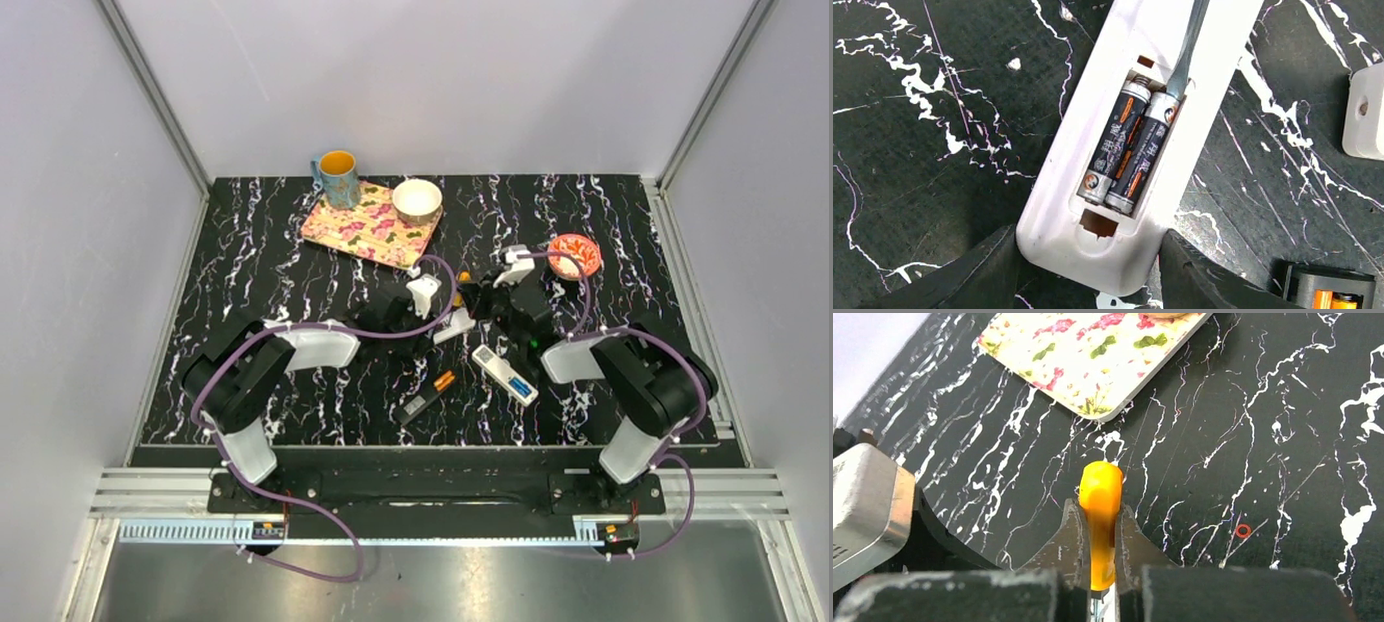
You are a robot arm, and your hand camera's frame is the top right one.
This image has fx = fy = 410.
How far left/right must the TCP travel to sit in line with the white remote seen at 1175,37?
3 cm right or so.
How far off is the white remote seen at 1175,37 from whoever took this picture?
About 13 cm.
